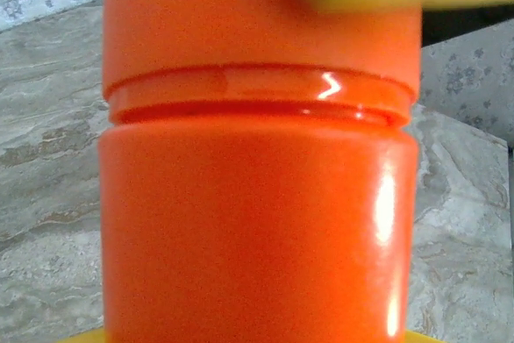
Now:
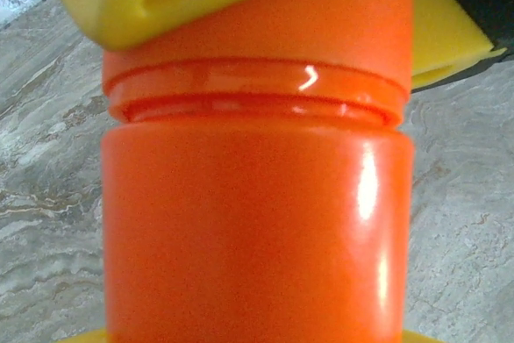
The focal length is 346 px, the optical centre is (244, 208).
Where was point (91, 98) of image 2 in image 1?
[6, 149]
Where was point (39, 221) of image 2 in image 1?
out of view
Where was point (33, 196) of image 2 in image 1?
out of view
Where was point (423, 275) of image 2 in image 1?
hidden
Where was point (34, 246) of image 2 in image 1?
out of view
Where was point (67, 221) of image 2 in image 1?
out of view
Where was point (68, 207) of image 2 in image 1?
out of view
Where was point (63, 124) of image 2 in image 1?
out of view
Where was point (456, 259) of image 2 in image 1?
hidden
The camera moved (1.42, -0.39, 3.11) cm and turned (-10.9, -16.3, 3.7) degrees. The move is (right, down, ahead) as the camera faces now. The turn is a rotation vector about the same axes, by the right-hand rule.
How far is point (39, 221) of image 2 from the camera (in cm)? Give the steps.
In image 1: out of view, so can't triangulate
Depth by eye ≈ 28.2 cm
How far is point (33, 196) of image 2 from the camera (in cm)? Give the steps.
In image 1: out of view, so can't triangulate
Depth by eye ≈ 29.5 cm
